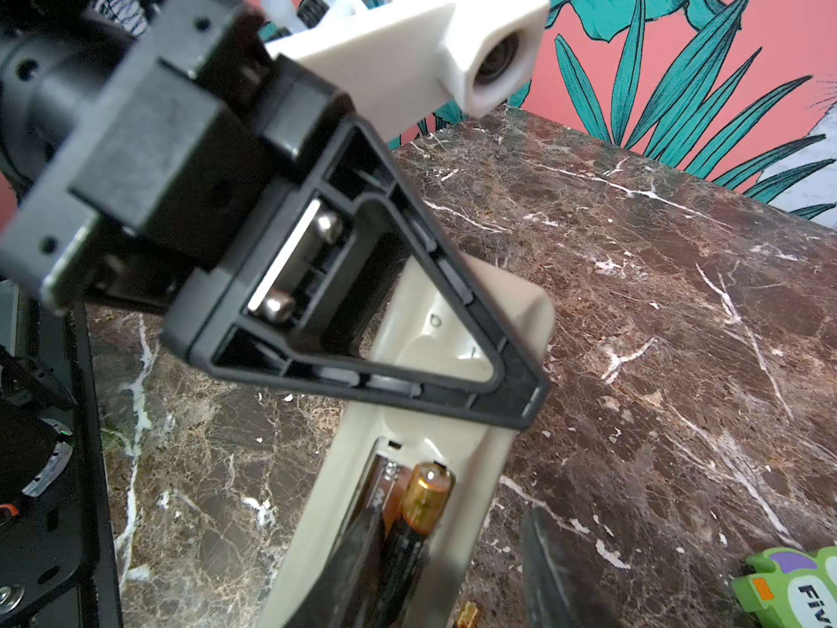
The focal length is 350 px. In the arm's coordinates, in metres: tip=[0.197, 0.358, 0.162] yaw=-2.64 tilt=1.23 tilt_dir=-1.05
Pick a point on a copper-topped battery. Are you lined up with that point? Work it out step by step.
Copper-topped battery: pixel (424, 503)
Going straight down, the gripper lands at: (447, 527)
Error right in the picture: about -0.005 m
Error up in the picture: about 0.003 m
Picture right, in the arm's axes = (cos(yaw), sin(yaw)) = (cos(-2.64), sin(-2.64)) = (-0.877, -0.481)
Picture up, in the arm's axes = (-sin(yaw), cos(yaw)) = (0.481, -0.877)
Move = error right * picture right + error up * picture up = -0.005 * (-0.877, -0.481) + 0.003 * (0.481, -0.877) = (0.006, 0.000) m
Goal = tip + move = (0.197, 0.358) + (0.006, 0.000) = (0.203, 0.358) m
Distance to move = sqrt(0.006^2 + 0.000^2) = 0.006 m
Lined up (within 0.02 m)? 0.006 < 0.02, so yes
